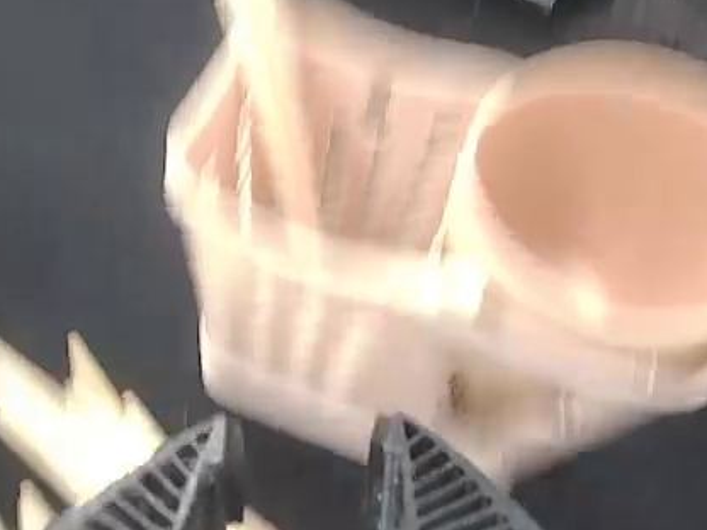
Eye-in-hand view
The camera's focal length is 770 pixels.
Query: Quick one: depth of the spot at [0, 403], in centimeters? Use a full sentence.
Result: The distance between the lens and the spot at [0, 403] is 30.4 centimeters.
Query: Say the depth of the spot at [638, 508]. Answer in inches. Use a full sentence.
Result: The distance between the lens and the spot at [638, 508] is 12.9 inches.
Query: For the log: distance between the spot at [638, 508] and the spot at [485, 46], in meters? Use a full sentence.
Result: Taking depth into account, the spot at [638, 508] and the spot at [485, 46] are 0.242 meters apart.
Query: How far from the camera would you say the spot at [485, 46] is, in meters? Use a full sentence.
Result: In camera coordinates, the spot at [485, 46] has a depth of 0.422 meters.
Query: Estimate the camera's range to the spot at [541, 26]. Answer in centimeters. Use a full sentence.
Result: The camera is separated from the spot at [541, 26] by 43.2 centimeters.
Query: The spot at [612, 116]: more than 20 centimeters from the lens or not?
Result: Yep.
